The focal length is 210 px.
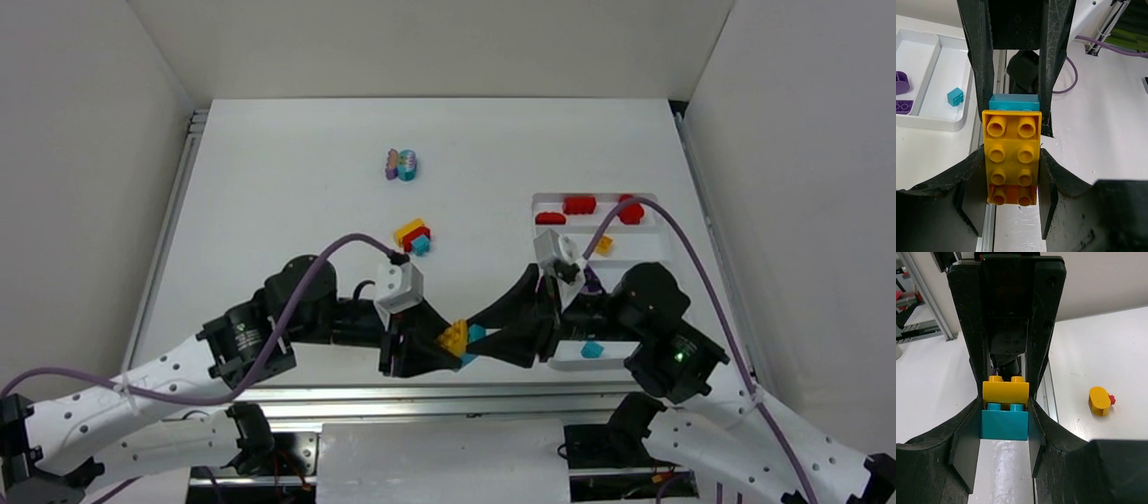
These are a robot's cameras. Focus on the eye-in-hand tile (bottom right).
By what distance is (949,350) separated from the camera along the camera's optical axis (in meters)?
0.77

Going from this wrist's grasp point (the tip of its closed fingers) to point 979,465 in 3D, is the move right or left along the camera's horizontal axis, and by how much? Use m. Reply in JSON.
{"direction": "left", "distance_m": 0.080}

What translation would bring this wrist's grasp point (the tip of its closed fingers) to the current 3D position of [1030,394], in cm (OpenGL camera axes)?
(1.9, 0.5, -1.7)

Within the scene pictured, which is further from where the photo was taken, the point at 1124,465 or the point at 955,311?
the point at 955,311

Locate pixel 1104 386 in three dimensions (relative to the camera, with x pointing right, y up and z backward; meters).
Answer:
(0.206, -0.021, -0.522)

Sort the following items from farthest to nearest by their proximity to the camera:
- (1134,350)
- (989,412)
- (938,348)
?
(938,348), (1134,350), (989,412)

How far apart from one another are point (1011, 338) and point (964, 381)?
0.47m

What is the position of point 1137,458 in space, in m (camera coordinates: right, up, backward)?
(0.018, -0.013, -0.033)

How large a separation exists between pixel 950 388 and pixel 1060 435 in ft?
1.95

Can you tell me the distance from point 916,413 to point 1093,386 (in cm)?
50.1

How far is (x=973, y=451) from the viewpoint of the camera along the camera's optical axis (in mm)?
109

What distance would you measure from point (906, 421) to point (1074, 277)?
0.70 m

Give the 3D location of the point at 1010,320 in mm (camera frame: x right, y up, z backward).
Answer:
(-10, 52, -182)

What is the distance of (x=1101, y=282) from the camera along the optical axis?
2.325 feet

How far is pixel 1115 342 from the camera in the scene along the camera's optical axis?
24.41 inches

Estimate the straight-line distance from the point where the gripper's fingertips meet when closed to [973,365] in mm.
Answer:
41

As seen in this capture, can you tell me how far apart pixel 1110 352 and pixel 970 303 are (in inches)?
21.03

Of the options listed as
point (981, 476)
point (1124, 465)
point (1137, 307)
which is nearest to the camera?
point (1124, 465)

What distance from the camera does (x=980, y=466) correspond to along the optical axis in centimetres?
44.1

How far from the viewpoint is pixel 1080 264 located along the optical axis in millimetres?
666

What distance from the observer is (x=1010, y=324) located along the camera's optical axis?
186 millimetres

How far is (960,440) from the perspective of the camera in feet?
0.27

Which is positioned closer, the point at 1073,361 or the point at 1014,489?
the point at 1014,489

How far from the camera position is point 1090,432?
45.0 centimetres

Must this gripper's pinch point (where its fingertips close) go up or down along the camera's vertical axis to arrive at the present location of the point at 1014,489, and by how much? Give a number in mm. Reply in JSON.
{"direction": "down", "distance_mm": 196}

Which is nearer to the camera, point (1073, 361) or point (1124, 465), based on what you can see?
point (1124, 465)

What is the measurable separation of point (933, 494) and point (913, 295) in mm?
1403
